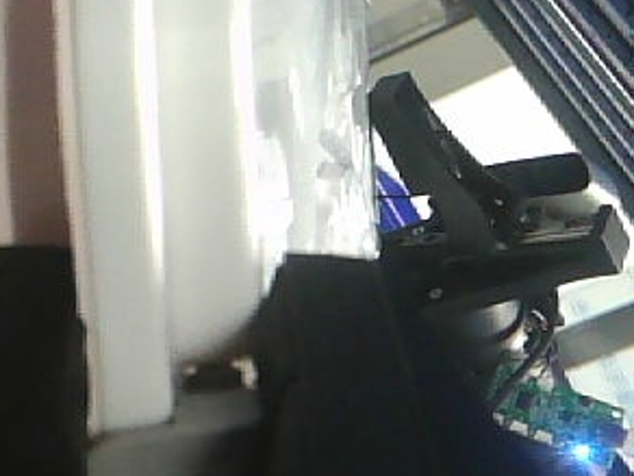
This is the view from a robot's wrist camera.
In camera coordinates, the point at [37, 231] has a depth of 12 cm.
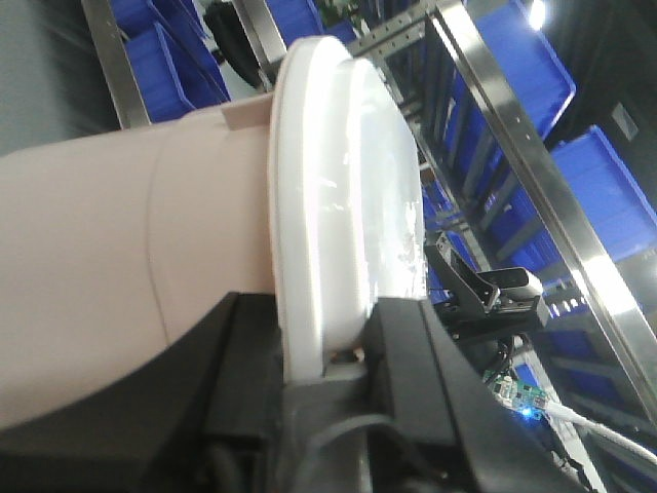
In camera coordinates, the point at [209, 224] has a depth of 12 cm.
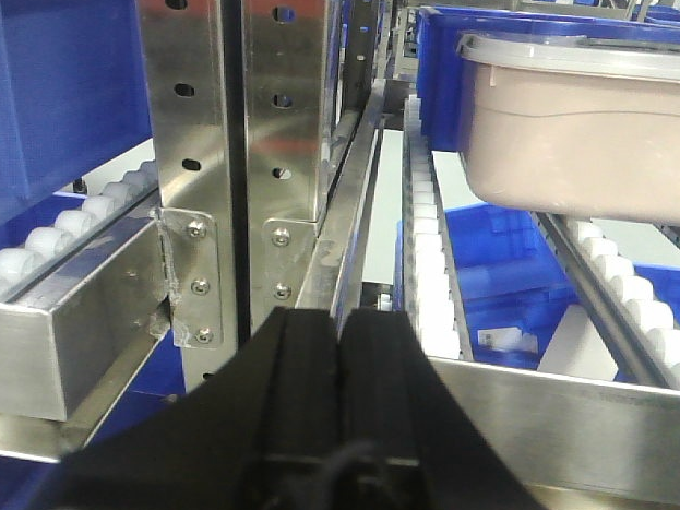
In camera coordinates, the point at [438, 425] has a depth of 8 cm.
